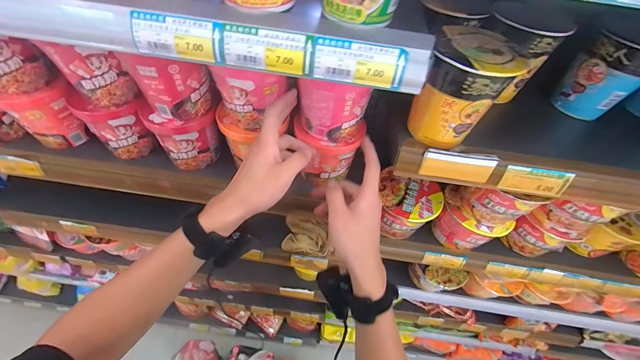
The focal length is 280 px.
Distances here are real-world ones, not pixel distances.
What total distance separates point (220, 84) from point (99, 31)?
130mm

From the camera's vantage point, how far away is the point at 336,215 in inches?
13.07

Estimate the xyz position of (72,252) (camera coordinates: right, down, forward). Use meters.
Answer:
(-0.795, 0.232, 0.895)

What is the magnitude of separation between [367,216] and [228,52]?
228 millimetres

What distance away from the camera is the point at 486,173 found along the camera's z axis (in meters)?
0.373

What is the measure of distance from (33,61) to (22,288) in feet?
4.721

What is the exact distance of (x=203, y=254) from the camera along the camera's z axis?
0.323 meters

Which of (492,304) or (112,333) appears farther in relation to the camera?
(492,304)

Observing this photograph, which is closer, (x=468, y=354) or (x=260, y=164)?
(x=260, y=164)

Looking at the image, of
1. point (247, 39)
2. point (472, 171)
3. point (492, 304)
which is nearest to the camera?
point (247, 39)

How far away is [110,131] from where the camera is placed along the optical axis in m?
0.447

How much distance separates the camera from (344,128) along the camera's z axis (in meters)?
0.396

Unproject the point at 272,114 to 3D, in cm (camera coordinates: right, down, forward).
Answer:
(-5.6, -7.8, 33.1)

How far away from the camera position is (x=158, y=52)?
0.285 meters

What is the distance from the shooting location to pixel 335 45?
0.877ft

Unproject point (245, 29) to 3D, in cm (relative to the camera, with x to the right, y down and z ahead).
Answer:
(-7.2, -14.4, 26.8)

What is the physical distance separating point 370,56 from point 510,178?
262 millimetres

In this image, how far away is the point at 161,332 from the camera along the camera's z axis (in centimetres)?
126.6

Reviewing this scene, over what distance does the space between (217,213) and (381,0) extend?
0.908 feet

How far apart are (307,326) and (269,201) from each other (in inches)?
44.40

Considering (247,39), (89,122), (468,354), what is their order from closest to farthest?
(247,39), (89,122), (468,354)

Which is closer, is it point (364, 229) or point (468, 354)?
point (364, 229)

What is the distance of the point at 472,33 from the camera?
325 millimetres
